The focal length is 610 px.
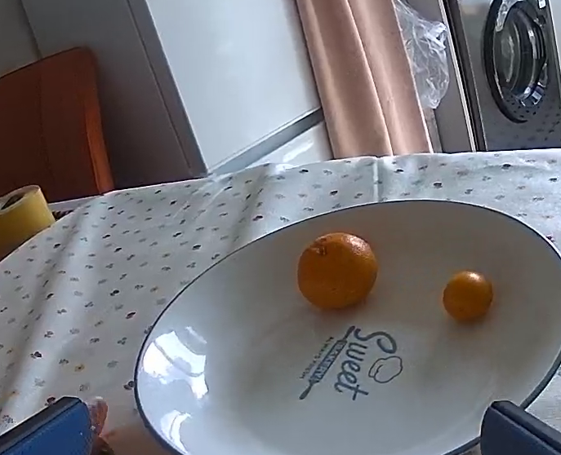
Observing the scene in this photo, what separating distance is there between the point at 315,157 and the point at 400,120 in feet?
0.73

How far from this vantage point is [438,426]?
23.3 cm

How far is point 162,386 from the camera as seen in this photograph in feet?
0.89

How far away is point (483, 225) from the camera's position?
0.31 m

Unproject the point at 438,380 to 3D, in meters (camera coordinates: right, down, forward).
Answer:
(0.070, 0.067, 0.258)

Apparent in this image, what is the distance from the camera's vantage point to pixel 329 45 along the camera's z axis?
4.016 feet

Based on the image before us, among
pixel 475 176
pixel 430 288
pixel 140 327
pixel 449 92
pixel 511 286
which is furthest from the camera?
pixel 449 92

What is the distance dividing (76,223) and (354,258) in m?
0.36

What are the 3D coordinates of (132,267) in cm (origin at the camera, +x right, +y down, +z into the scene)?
(-11.6, 3.1, 46.9)

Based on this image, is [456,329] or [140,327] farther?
[140,327]

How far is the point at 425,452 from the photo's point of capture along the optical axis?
8.20 inches

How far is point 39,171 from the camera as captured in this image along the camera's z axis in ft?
3.96

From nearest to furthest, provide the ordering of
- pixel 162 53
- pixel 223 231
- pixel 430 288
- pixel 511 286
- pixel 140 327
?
pixel 511 286
pixel 430 288
pixel 140 327
pixel 223 231
pixel 162 53

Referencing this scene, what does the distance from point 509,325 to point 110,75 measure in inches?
41.50

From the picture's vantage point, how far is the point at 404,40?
50.26 inches

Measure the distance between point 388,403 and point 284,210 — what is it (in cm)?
23.4

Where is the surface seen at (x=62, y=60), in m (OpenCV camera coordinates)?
(-0.455, -0.353, 1.187)

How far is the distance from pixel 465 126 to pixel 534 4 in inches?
23.11

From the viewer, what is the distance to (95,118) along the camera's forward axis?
3.625 ft

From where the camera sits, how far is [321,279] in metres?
0.32

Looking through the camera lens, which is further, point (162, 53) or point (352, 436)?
point (162, 53)

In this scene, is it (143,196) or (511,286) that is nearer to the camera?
(511,286)

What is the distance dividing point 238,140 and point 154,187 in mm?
531
